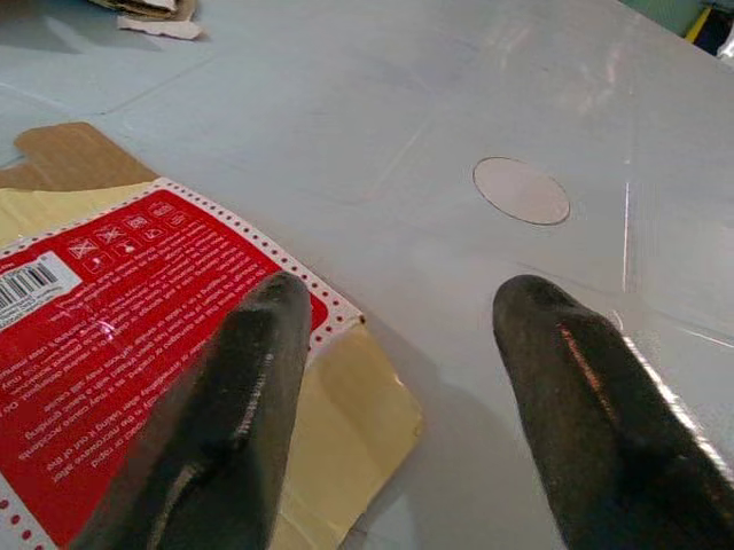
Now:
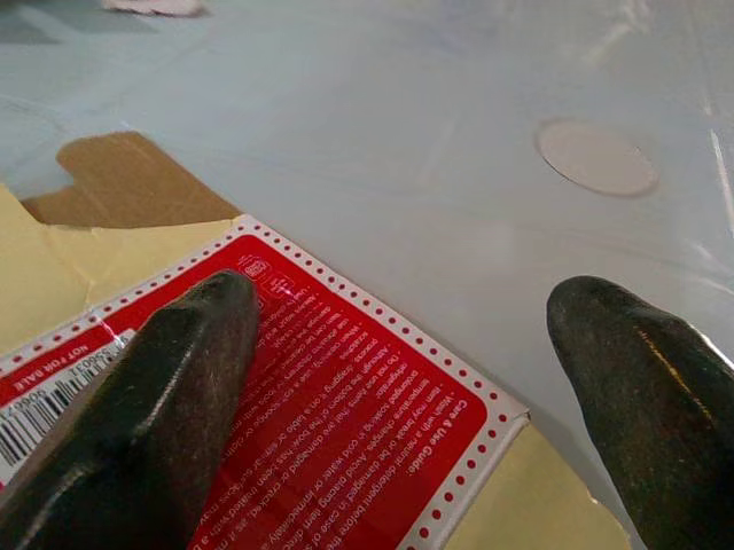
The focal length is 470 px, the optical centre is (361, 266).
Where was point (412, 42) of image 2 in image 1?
[382, 80]
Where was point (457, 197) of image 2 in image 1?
[395, 209]
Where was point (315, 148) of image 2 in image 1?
[283, 159]
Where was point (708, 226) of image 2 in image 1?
[603, 253]
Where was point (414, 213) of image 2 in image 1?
[356, 218]
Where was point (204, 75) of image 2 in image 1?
[197, 90]
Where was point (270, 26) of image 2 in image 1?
[260, 55]
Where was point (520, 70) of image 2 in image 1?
[472, 112]
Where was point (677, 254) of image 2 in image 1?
[571, 272]
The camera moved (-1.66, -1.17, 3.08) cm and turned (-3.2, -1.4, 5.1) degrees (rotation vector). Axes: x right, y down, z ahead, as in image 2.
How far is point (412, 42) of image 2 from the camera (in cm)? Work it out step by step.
Match in image 1: (382, 80)
Lens distortion: small
With the camera's turn undone = (382, 80) rotated by (3.2, 1.4, -5.1) degrees = (376, 47)
Disparity in x = 376 - 412 = -36 px
Pixels from centre = 376 - 361 = 15 px
Depth = (focal length * move right - pixels from centre * move ahead) / disparity = (470 * (-1.66) - 15 * 3.08) / (-36) = (-780.2 - 46.2) / (-36) = -826.4 / (-36) = 23.0 cm
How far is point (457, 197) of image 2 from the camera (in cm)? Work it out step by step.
Match in image 1: (395, 209)
Lens distortion: small
With the camera's turn undone = (395, 209) rotated by (3.2, 1.4, -5.1) degrees = (400, 179)
Disparity in x = 400 - 457 = -57 px
Pixels from centre = 400 - 361 = 39 px
Depth = (focal length * move right - pixels from centre * move ahead) / disparity = (470 * (-1.66) - 39 * 3.08) / (-57) = (-780.2 - 120.12) / (-57) = -900.32 / (-57) = 15.8 cm
